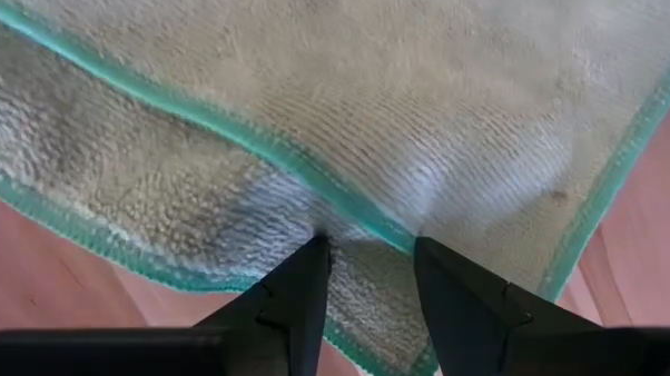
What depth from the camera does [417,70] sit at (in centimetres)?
11.6

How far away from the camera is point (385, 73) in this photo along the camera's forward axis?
0.115 metres

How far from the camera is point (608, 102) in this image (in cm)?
12.8

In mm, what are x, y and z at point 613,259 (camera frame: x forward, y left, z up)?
(133, -106, -27)

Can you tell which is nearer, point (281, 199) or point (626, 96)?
point (281, 199)

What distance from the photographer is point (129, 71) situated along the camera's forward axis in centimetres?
10.2

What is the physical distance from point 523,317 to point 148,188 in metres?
0.096

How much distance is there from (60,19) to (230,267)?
0.081 metres

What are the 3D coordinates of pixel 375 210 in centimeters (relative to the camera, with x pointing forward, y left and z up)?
(11.1, -1.3, -0.7)

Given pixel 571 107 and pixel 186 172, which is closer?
pixel 186 172

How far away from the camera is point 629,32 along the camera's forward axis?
0.128m

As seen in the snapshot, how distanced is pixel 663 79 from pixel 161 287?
18.9 centimetres

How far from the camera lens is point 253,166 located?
10.5cm

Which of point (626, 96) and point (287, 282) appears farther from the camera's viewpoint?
point (626, 96)

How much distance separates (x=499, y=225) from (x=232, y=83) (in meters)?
0.097

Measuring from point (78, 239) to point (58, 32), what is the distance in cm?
5.6

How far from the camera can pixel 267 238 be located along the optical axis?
0.355ft

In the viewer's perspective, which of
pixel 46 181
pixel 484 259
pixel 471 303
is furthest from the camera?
pixel 484 259

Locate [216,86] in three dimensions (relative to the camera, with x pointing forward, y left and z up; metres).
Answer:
(0.107, 0.035, 0.030)

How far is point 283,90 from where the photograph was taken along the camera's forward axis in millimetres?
109

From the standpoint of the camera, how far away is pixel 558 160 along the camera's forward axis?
12.2 cm

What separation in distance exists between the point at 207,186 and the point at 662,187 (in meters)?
0.168

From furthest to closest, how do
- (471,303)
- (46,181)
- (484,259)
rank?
(484,259) → (46,181) → (471,303)
